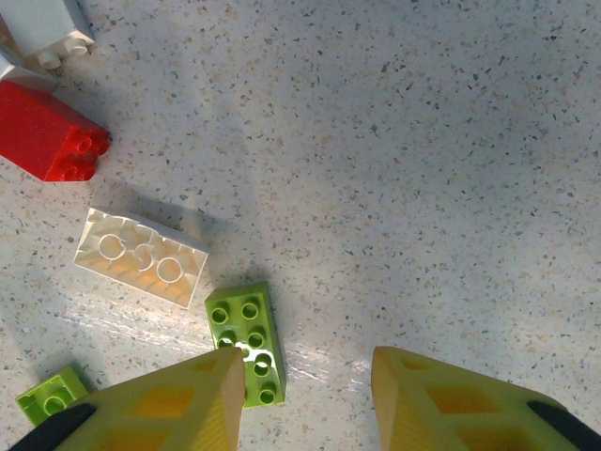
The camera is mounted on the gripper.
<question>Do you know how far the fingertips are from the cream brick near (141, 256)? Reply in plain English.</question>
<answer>Measured from the fingertips, the cream brick near (141, 256) is 12.7 centimeters away.</answer>
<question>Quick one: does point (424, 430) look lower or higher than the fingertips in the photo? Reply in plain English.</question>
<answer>In the photo, point (424, 430) appears lower than the fingertips.</answer>
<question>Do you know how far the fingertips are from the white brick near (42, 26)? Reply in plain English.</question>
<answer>Measured from the fingertips, the white brick near (42, 26) is 20.4 centimeters away.</answer>
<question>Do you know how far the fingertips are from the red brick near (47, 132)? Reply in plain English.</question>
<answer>Measured from the fingertips, the red brick near (47, 132) is 16.3 centimeters away.</answer>
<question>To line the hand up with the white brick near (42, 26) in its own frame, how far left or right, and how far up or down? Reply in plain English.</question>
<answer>To center the white brick near (42, 26) on the tool axis, the gripper moves 12.9 centimeters left and 8.2 centimeters up.</answer>
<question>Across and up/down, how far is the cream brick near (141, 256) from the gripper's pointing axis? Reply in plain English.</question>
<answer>In the gripper frame, pointing the fingers straight at the cream brick near (141, 256) calls for a shift of 8.4 centimeters left and 2.3 centimeters down.</answer>
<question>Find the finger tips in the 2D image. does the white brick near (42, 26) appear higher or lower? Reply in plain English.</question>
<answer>The white brick near (42, 26) is higher in the 2D image.</answer>
